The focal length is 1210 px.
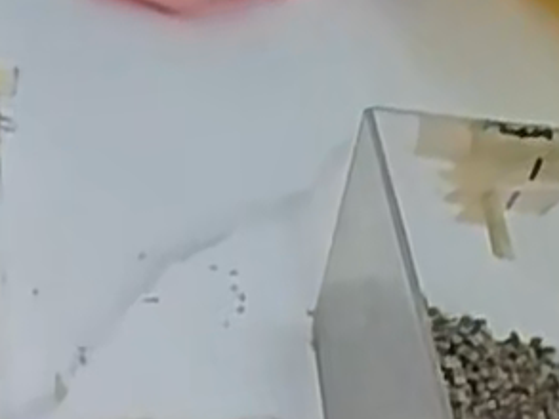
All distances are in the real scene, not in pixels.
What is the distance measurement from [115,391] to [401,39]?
294 mm

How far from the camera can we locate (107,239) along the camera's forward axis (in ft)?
1.159

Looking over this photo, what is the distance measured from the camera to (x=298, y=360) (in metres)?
0.329

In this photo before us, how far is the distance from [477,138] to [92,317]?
111 millimetres

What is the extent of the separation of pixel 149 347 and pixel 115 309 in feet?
0.053

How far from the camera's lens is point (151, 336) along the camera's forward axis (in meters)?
0.325

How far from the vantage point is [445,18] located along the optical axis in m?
0.568

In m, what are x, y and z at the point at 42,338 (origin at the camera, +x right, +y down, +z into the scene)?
(-0.062, 0.034, 0.315)

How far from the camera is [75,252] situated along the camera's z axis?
34.3 centimetres

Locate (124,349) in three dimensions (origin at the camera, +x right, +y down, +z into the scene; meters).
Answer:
(-0.041, 0.037, 0.319)

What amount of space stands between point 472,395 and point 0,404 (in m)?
0.120

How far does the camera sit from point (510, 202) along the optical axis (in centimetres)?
31.8

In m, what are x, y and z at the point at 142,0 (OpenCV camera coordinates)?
(-0.052, -0.080, 0.458)

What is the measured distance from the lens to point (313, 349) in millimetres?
333

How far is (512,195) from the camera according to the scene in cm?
31.6

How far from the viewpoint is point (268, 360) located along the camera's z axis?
0.329 metres
